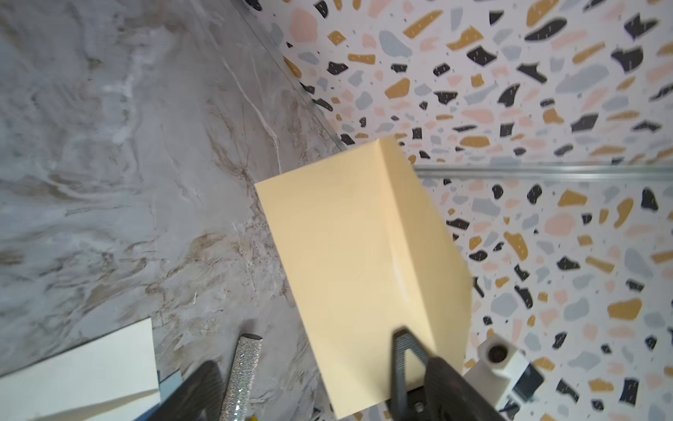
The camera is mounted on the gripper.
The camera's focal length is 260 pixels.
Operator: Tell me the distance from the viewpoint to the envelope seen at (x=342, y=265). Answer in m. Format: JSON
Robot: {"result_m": 0.213}
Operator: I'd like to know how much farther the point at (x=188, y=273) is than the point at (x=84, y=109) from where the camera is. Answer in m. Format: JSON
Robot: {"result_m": 0.102}
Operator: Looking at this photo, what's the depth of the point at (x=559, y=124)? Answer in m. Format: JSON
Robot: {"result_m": 0.555}
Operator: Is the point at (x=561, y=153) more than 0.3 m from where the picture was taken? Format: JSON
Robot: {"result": true}
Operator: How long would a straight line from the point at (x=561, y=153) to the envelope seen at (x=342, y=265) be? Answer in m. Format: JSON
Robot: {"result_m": 0.697}
